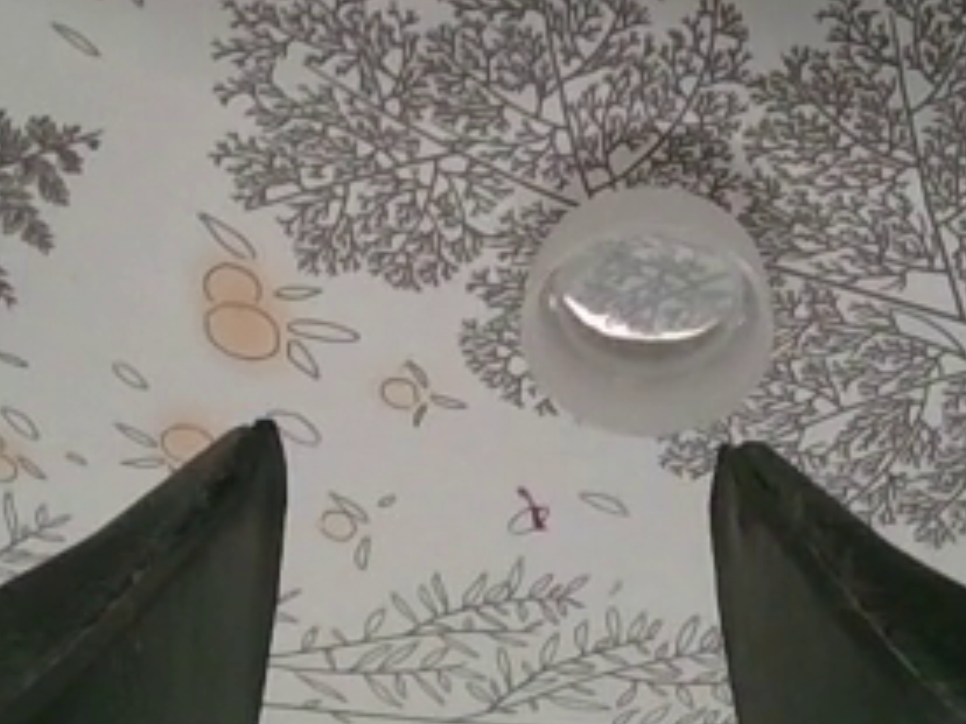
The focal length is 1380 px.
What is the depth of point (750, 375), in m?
0.19
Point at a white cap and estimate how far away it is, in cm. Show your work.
Location: (649, 327)
Edges: (523, 313), (771, 313)
Apparent span = 771 − 523 = 248 px
Physical span ≈ 3.4 cm
Distance from the camera = focal length × physical span ÷ apparent span = 1380 × 3.4 ÷ 248 = 18.9 cm
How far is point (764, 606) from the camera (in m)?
0.12
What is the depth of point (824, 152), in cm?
17.6
